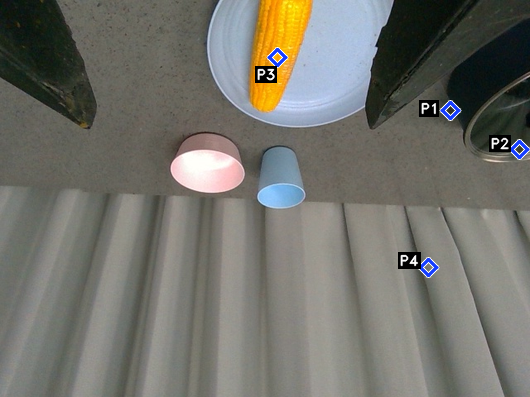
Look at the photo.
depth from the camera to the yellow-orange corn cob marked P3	0.346 m
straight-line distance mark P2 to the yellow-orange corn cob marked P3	0.355 m
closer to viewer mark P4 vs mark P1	Mark P1
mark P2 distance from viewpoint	0.442 m
